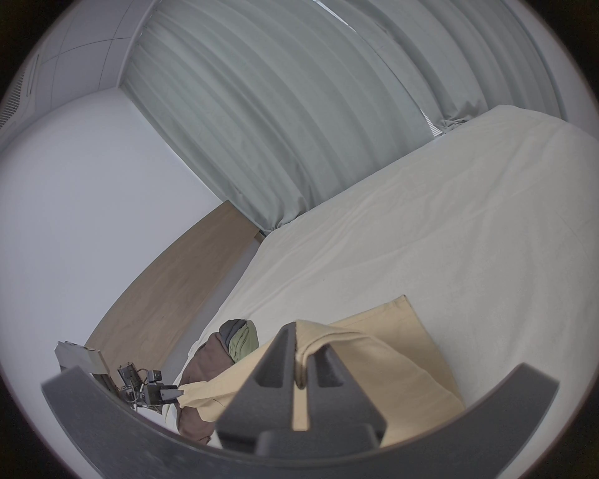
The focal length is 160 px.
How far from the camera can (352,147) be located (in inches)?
33.09

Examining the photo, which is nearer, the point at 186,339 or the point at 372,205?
the point at 372,205

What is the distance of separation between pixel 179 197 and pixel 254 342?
120.4 centimetres

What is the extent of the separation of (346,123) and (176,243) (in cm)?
125.8

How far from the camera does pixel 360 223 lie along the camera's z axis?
0.560 meters

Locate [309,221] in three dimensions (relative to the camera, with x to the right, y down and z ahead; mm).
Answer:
(62, -116, 979)

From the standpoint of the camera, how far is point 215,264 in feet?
3.372

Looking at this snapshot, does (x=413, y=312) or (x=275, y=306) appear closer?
(x=413, y=312)

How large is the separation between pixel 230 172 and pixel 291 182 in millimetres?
509

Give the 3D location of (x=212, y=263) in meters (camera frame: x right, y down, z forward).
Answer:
(-0.587, 0.160, 1.015)

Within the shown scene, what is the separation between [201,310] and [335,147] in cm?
126.7

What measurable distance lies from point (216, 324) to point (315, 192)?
39.28 inches

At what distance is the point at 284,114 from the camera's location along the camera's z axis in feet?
2.651

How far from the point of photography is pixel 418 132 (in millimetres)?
655

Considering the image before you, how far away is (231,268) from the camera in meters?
1.105

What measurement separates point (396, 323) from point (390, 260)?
0.522ft

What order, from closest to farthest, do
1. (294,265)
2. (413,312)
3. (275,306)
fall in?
(413,312)
(275,306)
(294,265)

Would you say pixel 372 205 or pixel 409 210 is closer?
pixel 409 210

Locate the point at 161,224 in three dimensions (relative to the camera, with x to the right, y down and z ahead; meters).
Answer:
(-0.953, -0.110, 0.909)

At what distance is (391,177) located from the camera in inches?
26.02

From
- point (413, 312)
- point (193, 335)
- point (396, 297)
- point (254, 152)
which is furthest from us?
point (254, 152)

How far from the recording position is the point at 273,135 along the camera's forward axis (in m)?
0.932

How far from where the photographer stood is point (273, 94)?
73.7 cm
